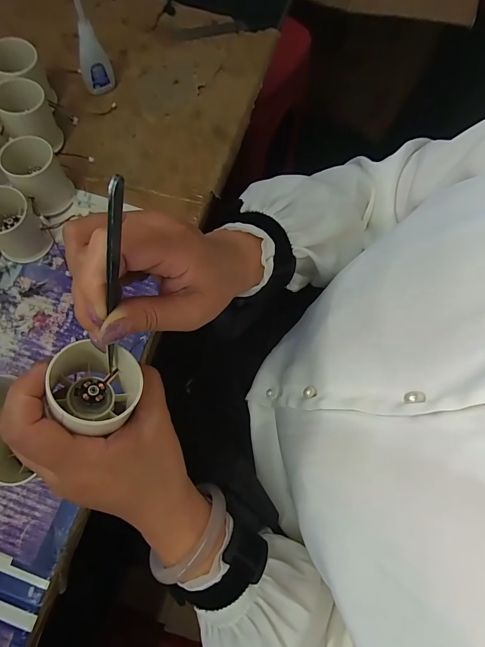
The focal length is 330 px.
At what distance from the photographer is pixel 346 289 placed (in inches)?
9.55

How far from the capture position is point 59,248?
0.34m

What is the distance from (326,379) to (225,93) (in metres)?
0.37

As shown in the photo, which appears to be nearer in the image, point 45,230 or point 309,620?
point 309,620

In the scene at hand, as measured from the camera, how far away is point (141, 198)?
363mm

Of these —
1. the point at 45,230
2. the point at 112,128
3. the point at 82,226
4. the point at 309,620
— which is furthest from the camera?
the point at 112,128

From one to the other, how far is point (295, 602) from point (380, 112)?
155.4 cm

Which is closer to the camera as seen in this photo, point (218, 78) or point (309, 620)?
point (309, 620)

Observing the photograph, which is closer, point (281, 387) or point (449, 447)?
point (449, 447)

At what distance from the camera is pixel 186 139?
1.298 feet

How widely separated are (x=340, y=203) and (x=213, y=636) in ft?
1.14

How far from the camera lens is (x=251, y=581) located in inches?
8.58

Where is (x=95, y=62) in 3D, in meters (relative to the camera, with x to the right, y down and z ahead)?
(-0.166, -0.286, 0.374)

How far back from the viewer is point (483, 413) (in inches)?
6.34

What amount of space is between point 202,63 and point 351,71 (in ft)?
2.94

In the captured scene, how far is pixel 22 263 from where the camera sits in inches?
12.84

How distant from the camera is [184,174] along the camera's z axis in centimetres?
37.9

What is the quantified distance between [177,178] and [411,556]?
15.17 inches

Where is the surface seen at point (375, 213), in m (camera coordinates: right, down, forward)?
(0.116, -0.095, 0.317)

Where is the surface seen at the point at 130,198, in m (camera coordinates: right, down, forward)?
(-0.126, -0.135, 0.363)

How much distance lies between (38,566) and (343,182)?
42.5 centimetres

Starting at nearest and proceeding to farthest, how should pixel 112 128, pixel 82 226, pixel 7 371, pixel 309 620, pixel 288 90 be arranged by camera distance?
pixel 82 226 < pixel 309 620 < pixel 7 371 < pixel 112 128 < pixel 288 90

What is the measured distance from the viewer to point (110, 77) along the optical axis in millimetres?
395
